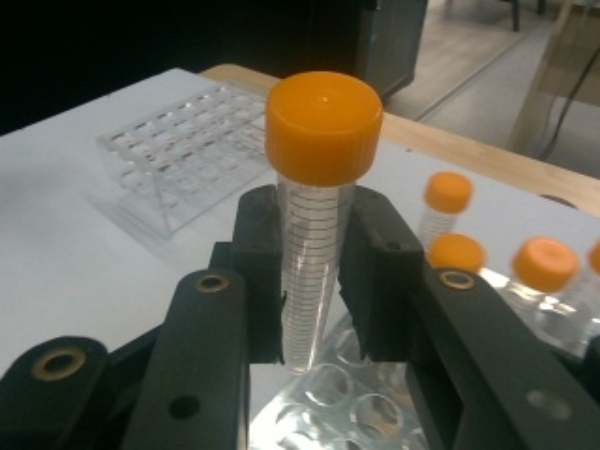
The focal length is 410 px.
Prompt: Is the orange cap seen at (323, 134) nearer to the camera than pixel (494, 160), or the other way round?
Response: orange cap seen at (323, 134)

